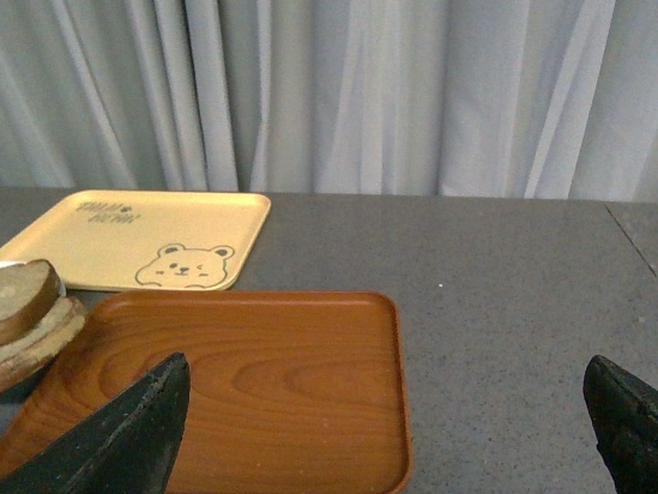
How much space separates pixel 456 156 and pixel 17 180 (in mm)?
697

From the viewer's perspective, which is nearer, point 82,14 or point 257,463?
point 257,463

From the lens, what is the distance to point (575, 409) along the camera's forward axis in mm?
371

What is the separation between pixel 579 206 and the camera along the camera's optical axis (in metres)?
0.66

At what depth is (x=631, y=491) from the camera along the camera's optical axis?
8.1cm

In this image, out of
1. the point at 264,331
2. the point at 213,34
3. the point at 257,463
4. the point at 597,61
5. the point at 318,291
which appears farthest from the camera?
the point at 213,34

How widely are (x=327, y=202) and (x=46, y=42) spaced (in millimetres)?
437

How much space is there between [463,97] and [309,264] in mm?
288

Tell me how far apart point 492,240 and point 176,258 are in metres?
0.39

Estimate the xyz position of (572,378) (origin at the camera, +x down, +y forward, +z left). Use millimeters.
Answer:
(114, 399, -210)

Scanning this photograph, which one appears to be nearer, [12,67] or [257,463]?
[257,463]

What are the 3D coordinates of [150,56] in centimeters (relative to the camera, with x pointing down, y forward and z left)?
(-24.6, 63.3, 23.1)

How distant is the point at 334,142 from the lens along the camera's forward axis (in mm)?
663

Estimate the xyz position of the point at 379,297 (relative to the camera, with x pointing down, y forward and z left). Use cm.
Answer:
(5.2, 48.7, -5.2)

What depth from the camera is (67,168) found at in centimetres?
77.0

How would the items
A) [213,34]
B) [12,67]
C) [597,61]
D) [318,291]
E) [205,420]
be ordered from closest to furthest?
[205,420] → [318,291] → [597,61] → [213,34] → [12,67]

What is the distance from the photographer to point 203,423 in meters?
0.37

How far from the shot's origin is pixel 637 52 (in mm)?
547

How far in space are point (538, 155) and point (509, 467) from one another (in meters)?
0.44

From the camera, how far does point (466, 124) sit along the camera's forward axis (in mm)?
619

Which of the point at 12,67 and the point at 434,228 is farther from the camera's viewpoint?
the point at 12,67

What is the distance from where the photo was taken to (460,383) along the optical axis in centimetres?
39.9

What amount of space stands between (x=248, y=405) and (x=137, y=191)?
47.4cm
